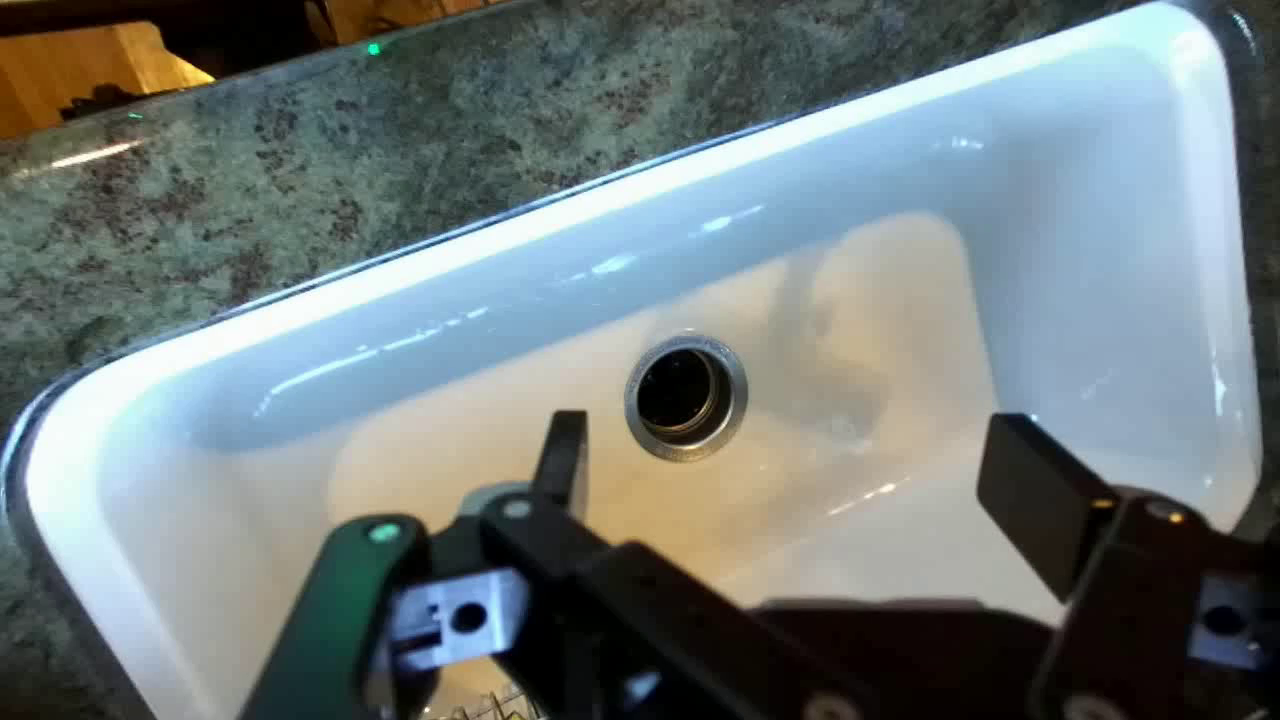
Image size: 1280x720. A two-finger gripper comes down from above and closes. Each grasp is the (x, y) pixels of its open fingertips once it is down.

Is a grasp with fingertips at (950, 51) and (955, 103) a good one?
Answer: Yes

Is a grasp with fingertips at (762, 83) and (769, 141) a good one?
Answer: No

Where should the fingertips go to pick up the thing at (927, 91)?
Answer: [[921, 62], [930, 113]]

